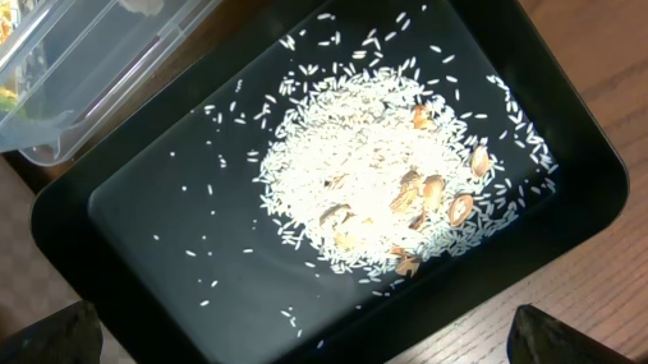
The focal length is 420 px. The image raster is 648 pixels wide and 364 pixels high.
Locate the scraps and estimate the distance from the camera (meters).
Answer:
[380, 197], 0.246 meters

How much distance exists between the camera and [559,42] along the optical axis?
0.234m

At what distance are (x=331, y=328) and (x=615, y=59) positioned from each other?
8.80 inches

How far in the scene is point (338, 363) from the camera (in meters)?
0.246

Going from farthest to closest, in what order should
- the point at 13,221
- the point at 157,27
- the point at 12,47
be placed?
the point at 13,221 > the point at 157,27 > the point at 12,47

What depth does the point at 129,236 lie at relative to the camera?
0.834ft

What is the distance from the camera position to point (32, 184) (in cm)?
25.2

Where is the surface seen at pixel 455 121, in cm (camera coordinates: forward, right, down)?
(23.9, 7.4, -3.4)

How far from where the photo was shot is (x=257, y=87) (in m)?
0.238

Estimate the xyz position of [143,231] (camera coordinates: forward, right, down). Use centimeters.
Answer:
(25.3, -11.3, 3.1)

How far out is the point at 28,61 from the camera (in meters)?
0.150

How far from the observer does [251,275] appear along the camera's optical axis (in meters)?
0.257

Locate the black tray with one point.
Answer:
(177,254)

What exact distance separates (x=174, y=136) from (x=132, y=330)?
119 mm

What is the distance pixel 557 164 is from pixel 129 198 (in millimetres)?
254

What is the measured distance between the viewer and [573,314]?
261 mm

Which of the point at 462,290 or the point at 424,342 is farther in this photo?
the point at 424,342

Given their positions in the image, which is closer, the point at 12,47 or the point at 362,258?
the point at 12,47

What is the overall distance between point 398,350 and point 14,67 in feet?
0.710
